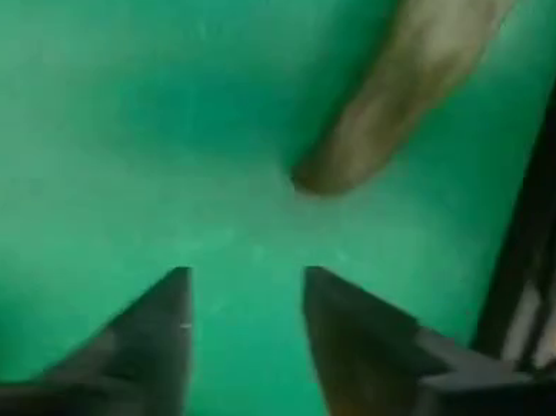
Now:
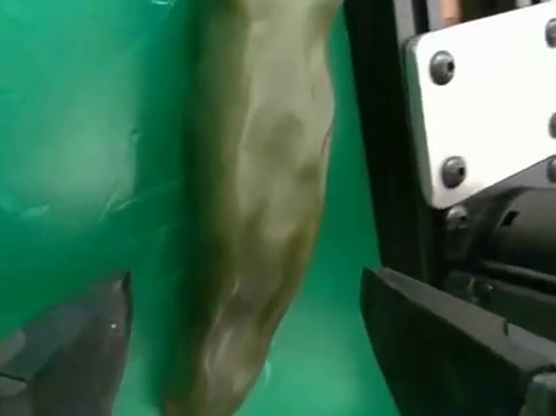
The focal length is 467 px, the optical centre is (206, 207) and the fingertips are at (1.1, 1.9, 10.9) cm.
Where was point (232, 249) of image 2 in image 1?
[394, 46]
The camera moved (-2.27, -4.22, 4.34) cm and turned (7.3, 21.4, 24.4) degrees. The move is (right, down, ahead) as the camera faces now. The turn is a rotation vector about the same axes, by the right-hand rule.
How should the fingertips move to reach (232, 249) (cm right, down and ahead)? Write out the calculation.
In image 1: (394, 46)
Lens distortion: small
Corrected for the turn = (394, 46) rotated by (-7.3, -21.4, -24.4) degrees = (149, 93)
Shift in y = 93 - 249 = -156 px
Pixels from centre = 93 - 207 = -114 px
Depth = (focal length * move down - pixels from centre * move ahead) / shift = (467 * (-4.22) - (-114) * 4.34) / (-156) = (-1970.74 - (-494.76)) / (-156) = -1475.98 / (-156) = 9.5 cm
Right of the camera = (x - centre x) * depth / focal length = (232 - 206) * 9.5 / 467 = 0.5 cm
Down from the camera = (y - centre y) * depth / focal length = (249 - 207) * 9.5 / 467 = 0.9 cm
Offset = (right, down, depth) - fingertips = (0.5, 0.9, 9.5) - (1.1, 1.9, 10.9) = (-0.6, -1.0, -1.4) cm
Between the fingers? maybe
